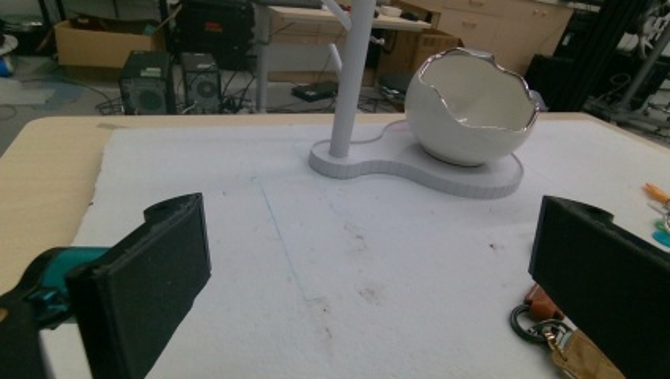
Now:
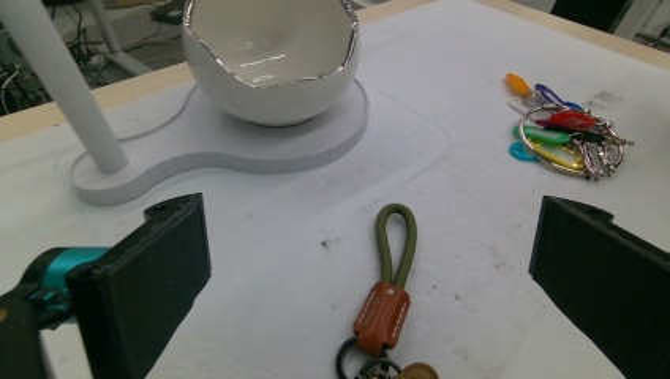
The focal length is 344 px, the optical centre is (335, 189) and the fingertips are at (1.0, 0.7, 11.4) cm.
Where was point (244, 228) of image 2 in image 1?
[428, 218]
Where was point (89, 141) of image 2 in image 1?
[335, 129]
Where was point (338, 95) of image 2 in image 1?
[503, 155]
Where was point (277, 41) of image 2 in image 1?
[460, 108]
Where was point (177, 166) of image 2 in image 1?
[378, 167]
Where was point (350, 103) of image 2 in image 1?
[505, 166]
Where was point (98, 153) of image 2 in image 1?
[335, 141]
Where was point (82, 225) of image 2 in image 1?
[315, 182]
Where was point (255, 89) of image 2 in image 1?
[459, 125]
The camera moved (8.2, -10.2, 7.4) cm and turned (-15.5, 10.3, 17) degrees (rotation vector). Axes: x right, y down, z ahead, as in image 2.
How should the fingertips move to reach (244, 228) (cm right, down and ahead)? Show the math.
In image 1: (428, 218)
Lens distortion: small
With the camera's turn undone = (428, 218) rotated by (15.5, -10.3, -17) degrees = (356, 106)
Shift in y = 106 − 228 = -122 px
Pixels from centre = 106 − 189 = -83 px
Depth = (focal length × move down − pixels from centre × move ahead) / shift = (344 × (-10.2) − (-83) × 7.4) / (-122) = (-3508.8 − (-614.2)) / (-122) = -2894.6 / (-122) = 23.7 cm
Right of the camera = (x − centre x) × depth / focal length = (244 − 335) × 23.7 / 344 = -6.3 cm
Down from the camera = (y − centre y) × depth / focal length = (228 − 189) × 23.7 / 344 = 2.7 cm
From the fingertips = (right, down, depth) − fingertips = (-6.3, 2.7, 23.7) − (1.0, 0.7, 11.4) = (-7.3, 2.0, 12.3) cm
Would closing now pinch that exact spot? no
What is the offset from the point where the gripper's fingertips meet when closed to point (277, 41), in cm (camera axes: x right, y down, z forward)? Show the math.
In image 1: (460, 108)
Lens distortion: small
With the camera's turn undone = (460, 108) rotated by (15.5, -10.3, -17) degrees = (360, -20)
Shift in x = 360 − 277 = 83 px
Pixels from centre = 360 − 335 = 25 px
Depth = (focal length × move right − pixels from centre × move ahead) / shift = (344 × 8.2 − 25 × 7.4) / 83 = (2820.8 − 185) / 83 = 2635.8 / 83 = 31.8 cm
Right of the camera = (x − centre x) × depth / focal length = (277 − 335) × 31.8 / 344 = -5.4 cm
Down from the camera = (y − centre y) × depth / focal length = (41 − 189) × 31.8 / 344 = -13.7 cm
From the fingertips = (right, down, depth) − fingertips = (-5.4, -13.7, 31.8) − (1.0, 0.7, 11.4) = (-6.4, -14.4, 20.4) cm
Would closing now pinch that exact spot? no
